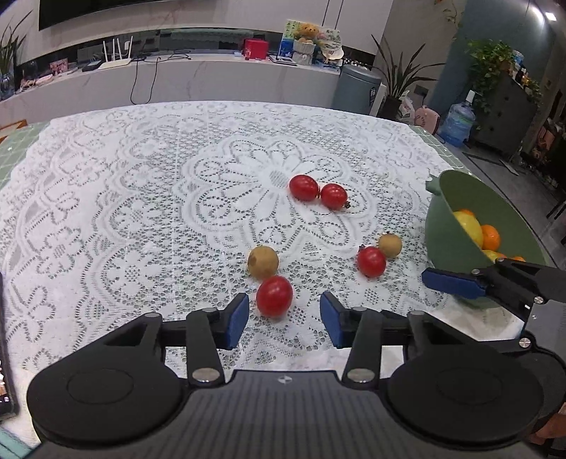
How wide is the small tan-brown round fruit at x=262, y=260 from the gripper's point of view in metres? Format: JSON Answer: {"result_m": 0.026}
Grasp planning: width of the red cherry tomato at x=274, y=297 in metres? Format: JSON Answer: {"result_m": 0.027}
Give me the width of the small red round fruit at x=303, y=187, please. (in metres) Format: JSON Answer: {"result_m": 0.036}
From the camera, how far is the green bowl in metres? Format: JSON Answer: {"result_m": 0.227}
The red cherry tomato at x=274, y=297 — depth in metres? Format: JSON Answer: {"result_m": 0.193}
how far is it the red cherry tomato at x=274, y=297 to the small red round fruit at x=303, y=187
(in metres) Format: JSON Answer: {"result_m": 0.150}
